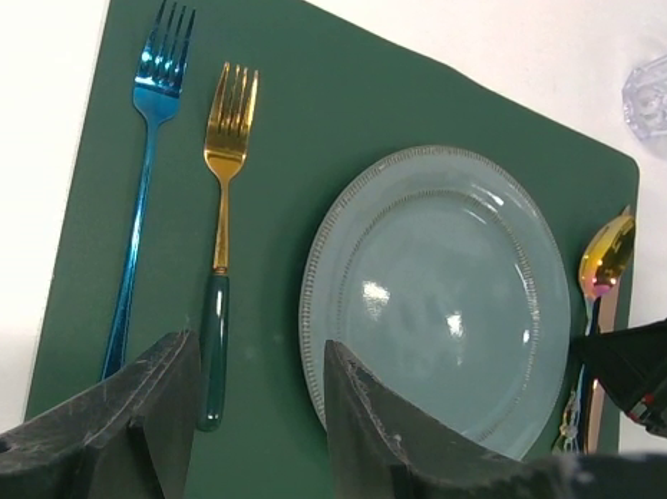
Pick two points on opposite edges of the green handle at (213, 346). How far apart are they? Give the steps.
Actual size ~ 8.2 cm
Edge pixels: (211, 431), (216, 274)
Size in pixels = sqrt((216 - 211)**2 + (431 - 274)**2) = 157 px
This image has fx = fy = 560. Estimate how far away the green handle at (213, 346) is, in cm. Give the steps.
Distance = focal length * actual size / size in pixels = 560 * 8.2 / 157 = 29.2 cm
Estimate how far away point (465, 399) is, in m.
0.371
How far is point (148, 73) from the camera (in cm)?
28.5
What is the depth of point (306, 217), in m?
0.331
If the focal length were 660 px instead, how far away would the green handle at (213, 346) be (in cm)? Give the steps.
Distance = focal length * actual size / size in pixels = 660 * 8.2 / 157 = 34.5 cm
